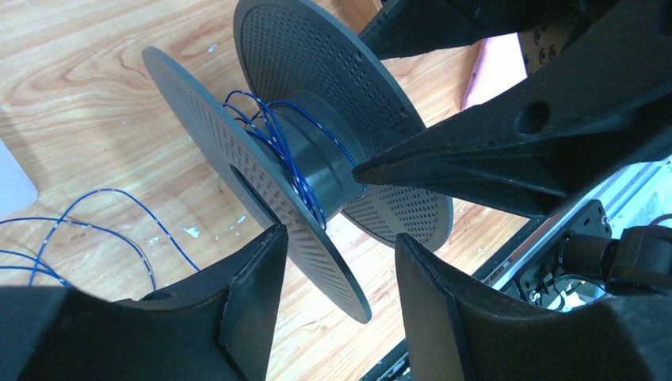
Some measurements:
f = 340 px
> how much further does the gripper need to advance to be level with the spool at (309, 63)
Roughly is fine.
I'd say 8 cm.
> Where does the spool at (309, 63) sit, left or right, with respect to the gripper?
I'd say left.
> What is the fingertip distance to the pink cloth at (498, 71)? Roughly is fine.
roughly 34 cm
